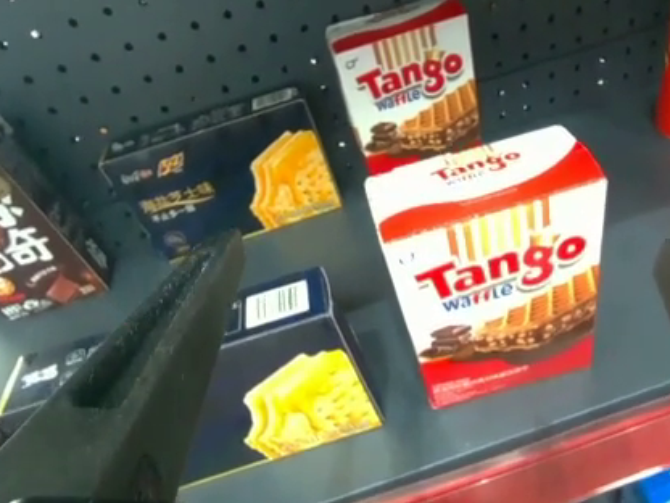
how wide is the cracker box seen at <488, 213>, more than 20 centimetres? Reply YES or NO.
NO
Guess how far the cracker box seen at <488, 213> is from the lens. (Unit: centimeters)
About 22.0 centimetres
